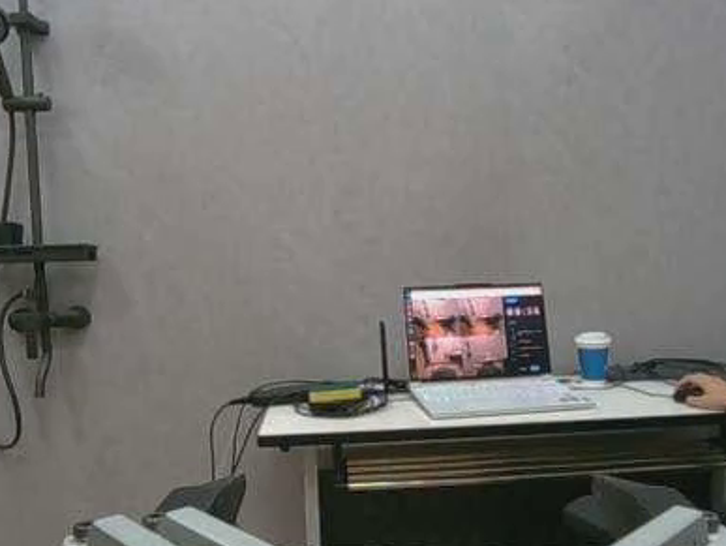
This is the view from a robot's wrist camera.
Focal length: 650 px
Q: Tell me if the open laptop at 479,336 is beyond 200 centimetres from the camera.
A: Nope
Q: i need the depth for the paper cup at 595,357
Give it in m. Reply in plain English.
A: Measured from the camera, the paper cup at 595,357 is 1.508 metres away.
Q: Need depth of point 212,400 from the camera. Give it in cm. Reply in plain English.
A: Looking through the camera, point 212,400 is about 164.2 centimetres away.
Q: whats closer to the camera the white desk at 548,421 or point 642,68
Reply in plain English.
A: Of the white desk at 548,421 and point 642,68, the camera is closer to the white desk at 548,421.
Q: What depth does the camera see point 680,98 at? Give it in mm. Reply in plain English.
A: Point 680,98 sits 1708 millimetres from the camera.
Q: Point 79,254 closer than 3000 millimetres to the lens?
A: Yep
